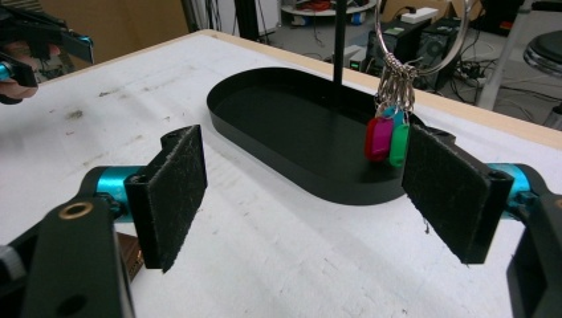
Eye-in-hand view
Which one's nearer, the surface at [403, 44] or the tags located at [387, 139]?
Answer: The tags located at [387, 139]
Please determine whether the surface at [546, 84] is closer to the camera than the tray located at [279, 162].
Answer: No
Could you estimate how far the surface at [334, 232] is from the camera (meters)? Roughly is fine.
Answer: Approx. 0.25 meters
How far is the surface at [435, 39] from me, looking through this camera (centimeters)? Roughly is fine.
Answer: Approx. 145 centimeters
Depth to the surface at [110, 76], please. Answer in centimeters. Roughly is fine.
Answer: Approx. 55 centimeters
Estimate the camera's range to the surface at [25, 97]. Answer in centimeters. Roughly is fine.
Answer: Approx. 36 centimeters
